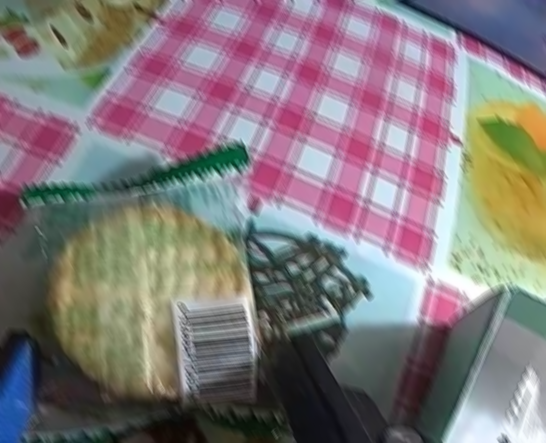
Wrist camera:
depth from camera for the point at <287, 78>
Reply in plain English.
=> That's 189 millimetres.
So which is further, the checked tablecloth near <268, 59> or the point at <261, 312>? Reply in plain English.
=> I'd go with the checked tablecloth near <268, 59>.
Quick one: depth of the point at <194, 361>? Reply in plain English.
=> 109 millimetres, roughly.
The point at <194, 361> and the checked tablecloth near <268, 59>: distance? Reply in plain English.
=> Roughly 127 millimetres.
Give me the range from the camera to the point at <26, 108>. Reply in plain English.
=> Maybe 158 millimetres.
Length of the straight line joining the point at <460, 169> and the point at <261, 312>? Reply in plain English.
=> Roughly 100 millimetres in a straight line.
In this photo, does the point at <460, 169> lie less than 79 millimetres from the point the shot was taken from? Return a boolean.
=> false
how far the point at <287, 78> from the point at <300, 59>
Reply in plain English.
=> ~14 millimetres
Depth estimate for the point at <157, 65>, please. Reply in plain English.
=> Maybe 178 millimetres.
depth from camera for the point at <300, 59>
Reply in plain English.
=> 196 millimetres from the camera.
